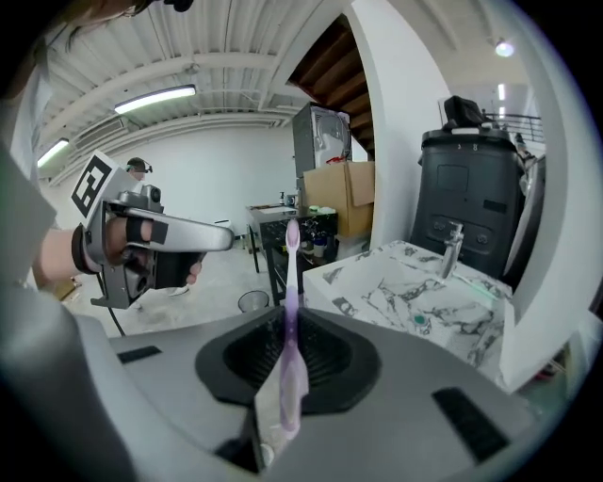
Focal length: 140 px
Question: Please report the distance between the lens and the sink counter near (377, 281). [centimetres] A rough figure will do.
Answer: Approximately 49 cm.

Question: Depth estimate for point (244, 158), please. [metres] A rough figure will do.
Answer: 2.62 m.

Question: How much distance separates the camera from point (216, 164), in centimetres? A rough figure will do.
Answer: About 244 cm from the camera.

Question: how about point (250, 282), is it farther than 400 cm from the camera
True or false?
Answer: False

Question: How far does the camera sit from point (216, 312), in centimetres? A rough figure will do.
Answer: Point (216, 312) sits about 119 cm away.

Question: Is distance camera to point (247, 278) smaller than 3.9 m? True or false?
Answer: True

